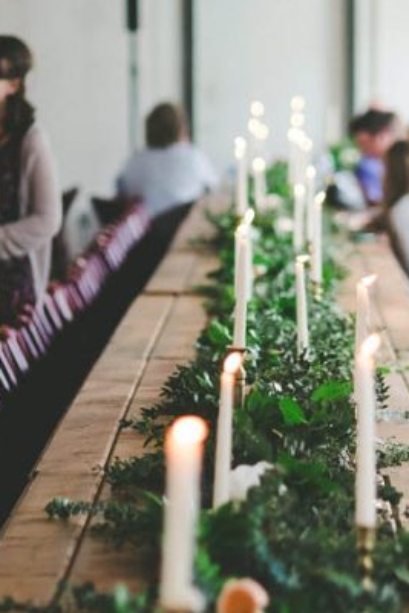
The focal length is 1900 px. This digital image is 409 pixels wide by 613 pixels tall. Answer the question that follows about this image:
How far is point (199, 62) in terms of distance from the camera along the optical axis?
53.7 ft

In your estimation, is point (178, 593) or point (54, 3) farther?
point (54, 3)

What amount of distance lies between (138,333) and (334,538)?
3225mm

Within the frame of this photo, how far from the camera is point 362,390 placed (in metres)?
2.57

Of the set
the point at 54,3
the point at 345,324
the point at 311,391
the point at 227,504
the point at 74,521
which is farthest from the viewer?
the point at 54,3

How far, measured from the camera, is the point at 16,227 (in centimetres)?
668

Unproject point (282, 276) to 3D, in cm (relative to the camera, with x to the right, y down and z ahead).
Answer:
(25, -10, 619)

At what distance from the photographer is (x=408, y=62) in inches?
642

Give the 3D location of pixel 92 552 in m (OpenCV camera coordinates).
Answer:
(-0.18, 0.39, 2.98)

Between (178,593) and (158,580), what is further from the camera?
(158,580)

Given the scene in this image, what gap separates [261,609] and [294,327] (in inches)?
103

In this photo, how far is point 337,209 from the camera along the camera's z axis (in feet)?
36.1

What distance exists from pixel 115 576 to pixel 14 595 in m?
0.16

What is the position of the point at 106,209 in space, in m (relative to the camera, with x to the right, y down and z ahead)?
(-0.56, -0.55, 10.91)

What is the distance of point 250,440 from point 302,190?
3173mm

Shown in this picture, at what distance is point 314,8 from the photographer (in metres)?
16.4

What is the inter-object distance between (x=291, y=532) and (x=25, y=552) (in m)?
0.53

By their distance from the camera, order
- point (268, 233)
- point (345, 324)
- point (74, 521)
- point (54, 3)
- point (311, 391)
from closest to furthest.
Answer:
1. point (74, 521)
2. point (311, 391)
3. point (345, 324)
4. point (268, 233)
5. point (54, 3)

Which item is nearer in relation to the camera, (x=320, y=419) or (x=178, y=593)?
(x=178, y=593)

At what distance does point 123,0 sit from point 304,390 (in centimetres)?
1266

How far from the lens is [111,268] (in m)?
8.45

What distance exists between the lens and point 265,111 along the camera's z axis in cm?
1647

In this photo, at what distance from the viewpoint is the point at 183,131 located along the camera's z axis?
1121 centimetres
